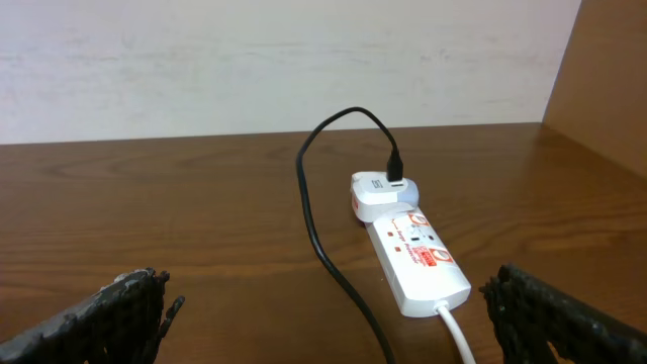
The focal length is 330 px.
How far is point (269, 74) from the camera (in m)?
0.552
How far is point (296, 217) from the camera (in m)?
0.389
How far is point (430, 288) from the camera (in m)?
0.269
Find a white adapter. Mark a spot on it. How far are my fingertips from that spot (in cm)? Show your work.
Where the fingertips would meet: pixel (319, 301), depth ≈ 9.5 cm
White adapter: pixel (430, 284), depth ≈ 27.3 cm
Forward = object depth − fingertip depth = 27.3 − 9.5 = 17.8 cm
Right of the fingertips ≈ 9.2 cm
Down from the fingertips ≈ 5.2 cm
Distance = √(forward² + right² + down²) = √(17.8² + 9.2² + 5.2²) = 20.7 cm
